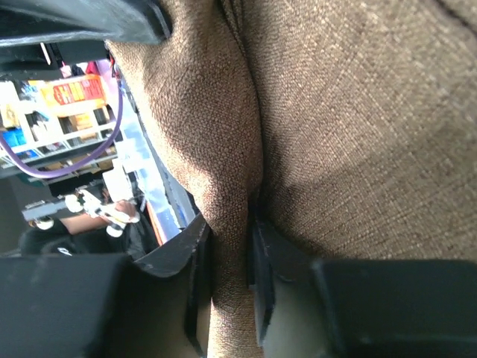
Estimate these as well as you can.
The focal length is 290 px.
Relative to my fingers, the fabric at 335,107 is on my right.
